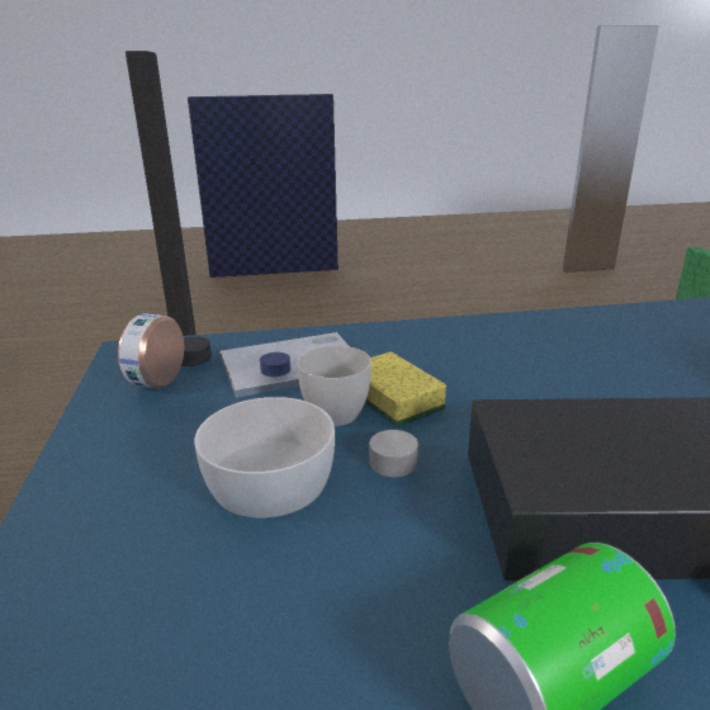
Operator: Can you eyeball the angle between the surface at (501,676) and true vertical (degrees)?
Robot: 0 deg
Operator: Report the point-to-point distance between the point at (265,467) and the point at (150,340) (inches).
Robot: 8.6 inches
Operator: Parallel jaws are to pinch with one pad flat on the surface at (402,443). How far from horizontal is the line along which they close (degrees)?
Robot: 90 deg
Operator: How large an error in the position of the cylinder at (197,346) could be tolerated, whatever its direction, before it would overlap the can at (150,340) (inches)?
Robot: 0.4 inches
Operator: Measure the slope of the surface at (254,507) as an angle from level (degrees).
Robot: 75 deg
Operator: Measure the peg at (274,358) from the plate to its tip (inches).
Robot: 0.6 inches
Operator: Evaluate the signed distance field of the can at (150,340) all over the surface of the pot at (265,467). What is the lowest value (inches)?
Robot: 6.0 inches
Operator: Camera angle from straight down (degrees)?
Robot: 64 deg
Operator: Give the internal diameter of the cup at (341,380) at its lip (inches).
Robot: 2.9 inches
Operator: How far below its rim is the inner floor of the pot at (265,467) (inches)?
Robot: 1.8 inches
